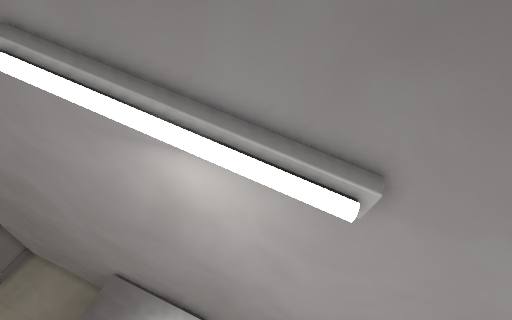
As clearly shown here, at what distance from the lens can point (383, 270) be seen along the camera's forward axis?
492 mm

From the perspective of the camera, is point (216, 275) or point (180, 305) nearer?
point (216, 275)

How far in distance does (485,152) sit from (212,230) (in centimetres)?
52.3

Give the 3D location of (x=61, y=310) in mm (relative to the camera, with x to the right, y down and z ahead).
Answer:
(-1331, 1030, 1890)

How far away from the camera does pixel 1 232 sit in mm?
1783

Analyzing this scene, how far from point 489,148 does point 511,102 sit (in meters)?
0.053

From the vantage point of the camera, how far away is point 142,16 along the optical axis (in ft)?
1.052

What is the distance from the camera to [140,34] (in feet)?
1.113

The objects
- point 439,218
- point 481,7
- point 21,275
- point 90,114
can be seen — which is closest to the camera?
point 481,7

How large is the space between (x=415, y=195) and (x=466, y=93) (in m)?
0.146

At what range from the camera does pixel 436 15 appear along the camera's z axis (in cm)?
21.9

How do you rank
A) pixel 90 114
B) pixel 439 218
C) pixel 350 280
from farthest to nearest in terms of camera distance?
1. pixel 350 280
2. pixel 90 114
3. pixel 439 218

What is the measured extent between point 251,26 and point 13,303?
2536mm

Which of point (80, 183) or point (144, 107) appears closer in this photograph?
point (144, 107)

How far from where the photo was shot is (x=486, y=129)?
264mm

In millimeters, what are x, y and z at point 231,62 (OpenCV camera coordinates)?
(-28, -112, 318)

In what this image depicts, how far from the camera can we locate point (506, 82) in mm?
232

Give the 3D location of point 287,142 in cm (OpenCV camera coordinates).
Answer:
(4.0, -2.2, 35.4)

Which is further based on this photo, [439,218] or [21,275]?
[21,275]

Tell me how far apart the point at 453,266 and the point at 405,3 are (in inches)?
15.27

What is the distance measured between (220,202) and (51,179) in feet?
1.983

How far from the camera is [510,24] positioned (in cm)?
20.6

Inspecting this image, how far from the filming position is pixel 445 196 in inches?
13.15
